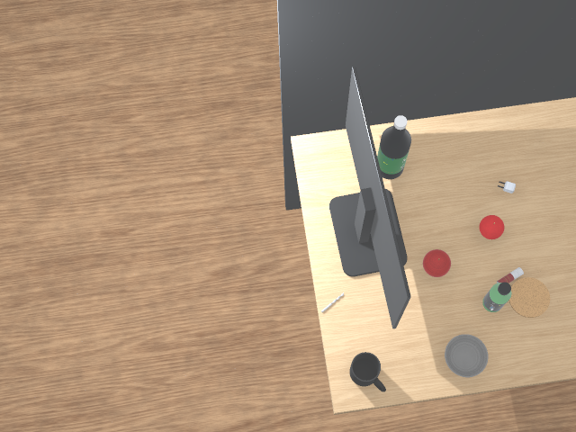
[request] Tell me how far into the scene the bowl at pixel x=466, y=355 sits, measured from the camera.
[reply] 8 ft
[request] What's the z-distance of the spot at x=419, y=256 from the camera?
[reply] 8 ft
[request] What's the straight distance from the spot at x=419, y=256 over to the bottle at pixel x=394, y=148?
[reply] 1 ft
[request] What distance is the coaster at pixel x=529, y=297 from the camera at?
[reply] 8 ft
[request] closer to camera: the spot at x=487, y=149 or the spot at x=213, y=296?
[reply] the spot at x=487, y=149
